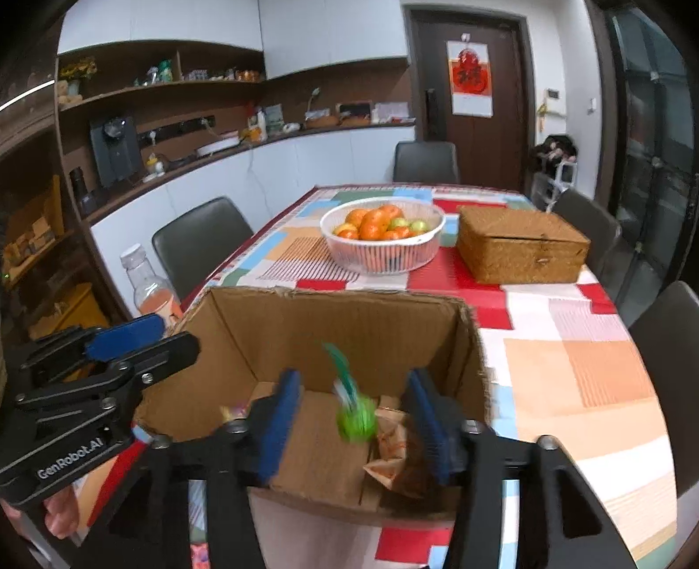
measured depth of the orange-brown packet seen at (394, 443): 20.3 cm.
3D dist the orange-brown packet seen at (394, 443) to the open cardboard box seen at (350, 323): 11.1 cm.
viewer distance to the pink drink bottle seen at (151, 288): 30.7 cm.
more remote of the open cardboard box seen at (350, 323) and the closed wicker box seen at (522, 246): The closed wicker box.
point (506, 372) depth (from camera): 28.8 cm.
depth reading for point (196, 280): 76.4 cm.
point (309, 348) depth from viewpoint: 25.0 cm.
point (325, 122) observed depth: 176.7 cm.
